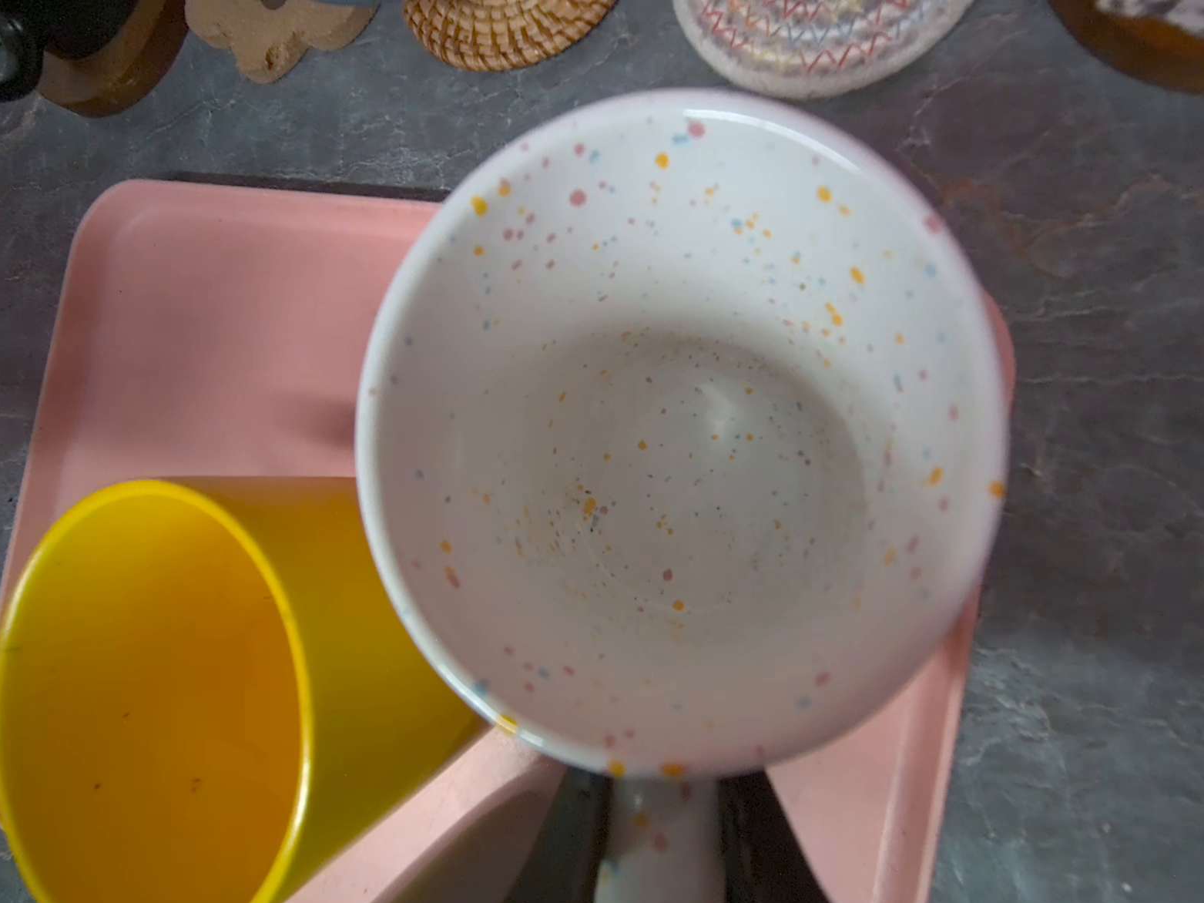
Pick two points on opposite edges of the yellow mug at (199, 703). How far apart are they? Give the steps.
Physical size ≈ 7.8 cm
Edges: (87, 497), (300, 886)
Size in the image = √((300 - 87)² + (886 - 497)²) = 443 px
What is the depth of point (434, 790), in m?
0.19
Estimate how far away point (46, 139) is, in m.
0.27
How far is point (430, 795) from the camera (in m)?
0.19
